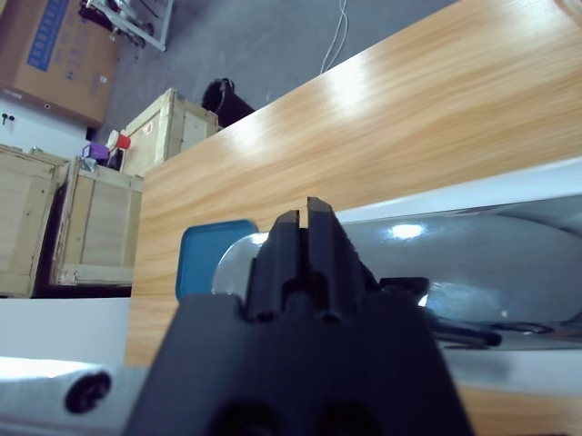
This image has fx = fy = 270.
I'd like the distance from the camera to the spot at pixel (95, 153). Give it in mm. 1455 mm.
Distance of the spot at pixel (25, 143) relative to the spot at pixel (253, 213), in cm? 403.2 cm.
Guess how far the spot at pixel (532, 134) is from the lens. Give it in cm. 27.5 cm.
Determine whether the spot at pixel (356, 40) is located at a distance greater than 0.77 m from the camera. Yes.
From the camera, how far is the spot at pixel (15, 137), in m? 2.903 m.
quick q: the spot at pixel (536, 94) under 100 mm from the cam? No.
